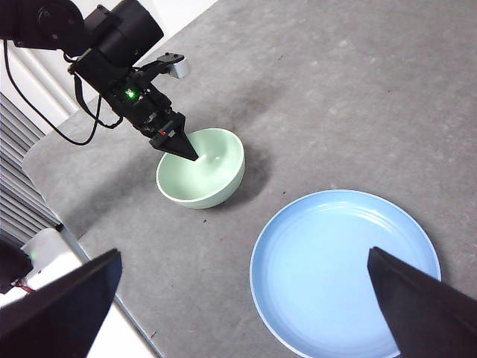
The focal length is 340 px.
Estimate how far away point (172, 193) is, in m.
0.499
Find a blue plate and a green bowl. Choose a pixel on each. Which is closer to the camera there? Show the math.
Blue plate: pixel (314, 294), depth ≈ 37.8 cm
Green bowl: pixel (203, 183), depth ≈ 53.0 cm
Compare the depths: 37.8 < 53.0
Closer to the camera: blue plate
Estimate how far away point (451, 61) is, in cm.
53.4
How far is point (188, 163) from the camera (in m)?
0.542
